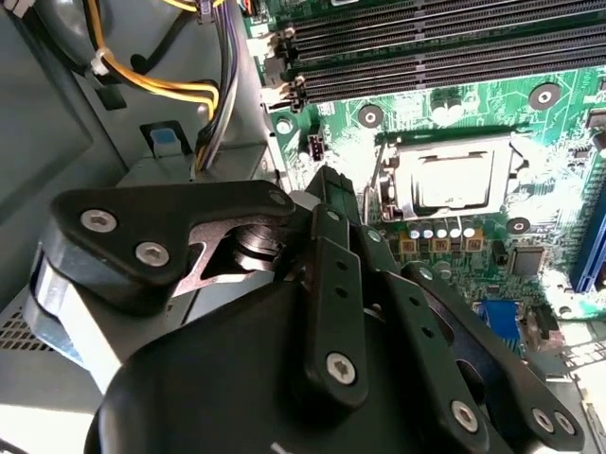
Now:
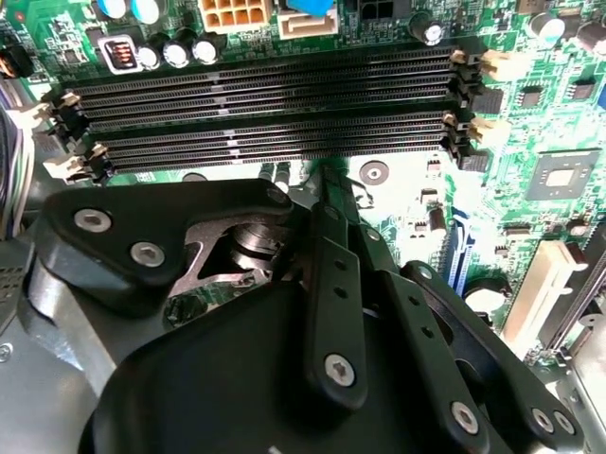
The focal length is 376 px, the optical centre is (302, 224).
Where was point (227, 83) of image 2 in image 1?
[429, 8]
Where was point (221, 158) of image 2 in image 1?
[405, 84]
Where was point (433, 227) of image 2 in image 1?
[602, 146]
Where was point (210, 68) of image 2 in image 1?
out of view
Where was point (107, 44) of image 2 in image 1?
out of view
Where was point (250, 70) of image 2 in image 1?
out of view
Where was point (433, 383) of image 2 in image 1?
on the gripper
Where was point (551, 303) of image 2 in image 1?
out of view
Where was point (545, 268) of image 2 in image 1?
out of view
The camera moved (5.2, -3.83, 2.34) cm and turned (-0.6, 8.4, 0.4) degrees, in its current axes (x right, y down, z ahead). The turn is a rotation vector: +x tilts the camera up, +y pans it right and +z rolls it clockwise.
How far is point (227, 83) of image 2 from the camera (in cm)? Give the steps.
Match in image 1: (429, 8)
Lens distortion: small
Without the rotation = (429, 8) rotated by (0.6, -8.4, -0.4) degrees = (369, 10)
Disparity in x = 369 − 227 = 142 px
Pixels from centre = 369 − 302 = 67 px
Depth = (focal length × move right − pixels from centre × move ahead) ÷ disparity = (376 × 5.2 − 67 × 2.34) ÷ 142 = (1955.2 − 156.78) ÷ 142 = 1798.42 ÷ 142 = 12.7 cm
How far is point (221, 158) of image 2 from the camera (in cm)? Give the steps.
Match in image 1: (405, 84)
Lens distortion: small
Without the rotation = (405, 84) rotated by (0.6, -8.4, -0.4) degrees = (347, 83)
Disparity in x = 347 − 221 = 126 px
Pixels from centre = 347 − 302 = 45 px
Depth = (focal length × move right − pixels from centre × move ahead) ÷ disparity = (376 × 5.2 − 45 × 2.34) ÷ 126 = (1955.2 − 105.3) ÷ 126 = 1849.9 ÷ 126 = 14.7 cm
